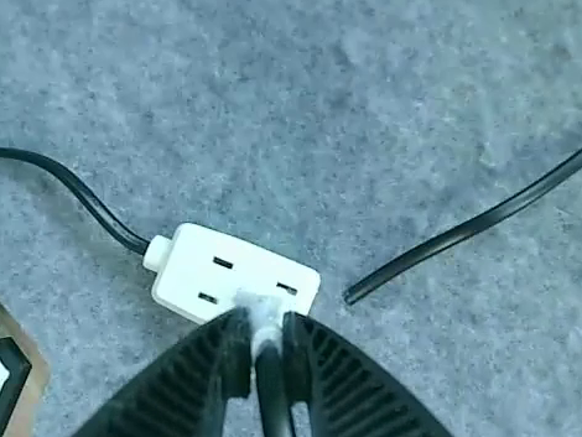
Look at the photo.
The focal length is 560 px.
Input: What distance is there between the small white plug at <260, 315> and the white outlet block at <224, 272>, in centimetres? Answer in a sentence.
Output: Taking depth into account, the small white plug at <260, 315> and the white outlet block at <224, 272> are 4.0 cm apart.
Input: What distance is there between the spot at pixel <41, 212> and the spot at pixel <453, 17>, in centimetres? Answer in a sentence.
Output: Taking depth into account, the spot at pixel <41, 212> and the spot at pixel <453, 17> are 15.9 cm apart.
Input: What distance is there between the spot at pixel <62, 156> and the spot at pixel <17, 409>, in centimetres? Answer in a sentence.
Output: Taking depth into account, the spot at pixel <62, 156> and the spot at pixel <17, 409> are 8.5 cm apart.
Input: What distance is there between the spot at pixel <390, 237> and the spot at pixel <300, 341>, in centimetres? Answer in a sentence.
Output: Taking depth into account, the spot at pixel <390, 237> and the spot at pixel <300, 341> are 8.4 cm apart.
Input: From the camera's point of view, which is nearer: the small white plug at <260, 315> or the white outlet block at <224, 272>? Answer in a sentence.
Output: Comparing the small white plug at <260, 315> and the white outlet block at <224, 272>, the smaller distance from the camera belongs to the small white plug.
